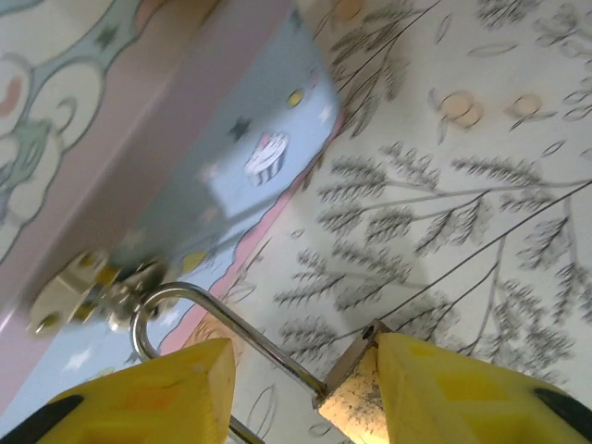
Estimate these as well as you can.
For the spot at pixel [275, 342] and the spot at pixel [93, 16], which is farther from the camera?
The spot at pixel [275, 342]
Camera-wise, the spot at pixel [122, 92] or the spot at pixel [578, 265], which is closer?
The spot at pixel [122, 92]
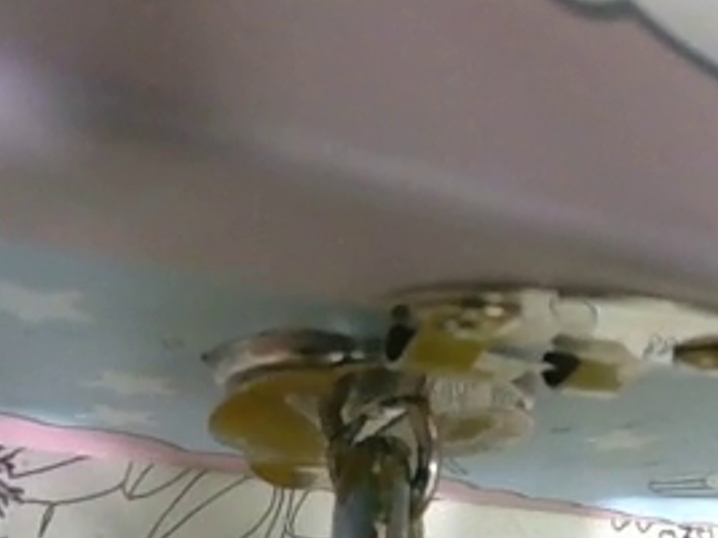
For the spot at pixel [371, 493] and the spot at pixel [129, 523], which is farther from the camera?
The spot at pixel [129, 523]
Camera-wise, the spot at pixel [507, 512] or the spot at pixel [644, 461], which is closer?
The spot at pixel [644, 461]
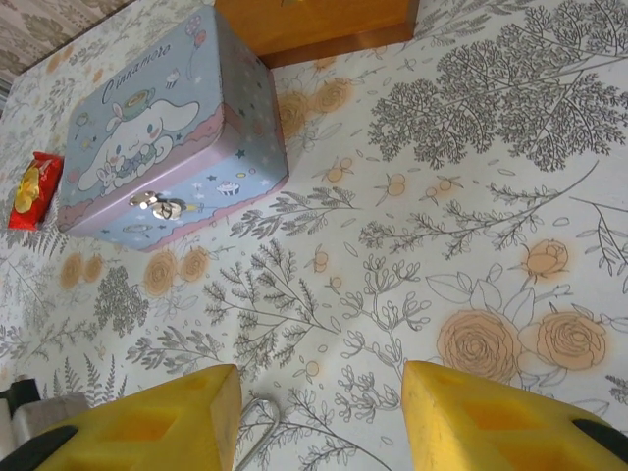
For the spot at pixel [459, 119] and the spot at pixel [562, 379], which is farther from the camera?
The spot at pixel [459, 119]
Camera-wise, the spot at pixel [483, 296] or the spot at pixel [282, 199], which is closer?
The spot at pixel [483, 296]
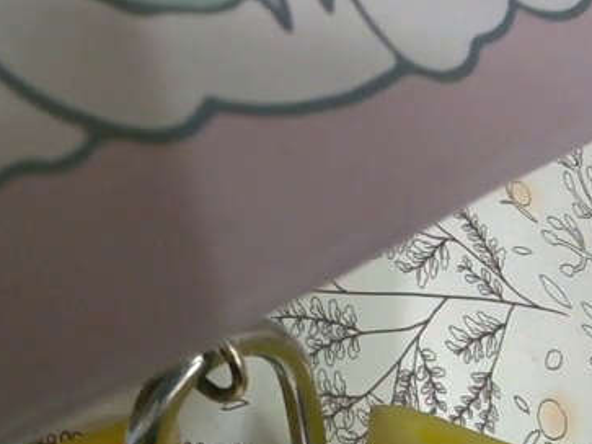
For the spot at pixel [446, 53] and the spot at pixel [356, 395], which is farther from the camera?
The spot at pixel [356, 395]
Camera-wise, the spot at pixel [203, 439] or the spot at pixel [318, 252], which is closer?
The spot at pixel [318, 252]
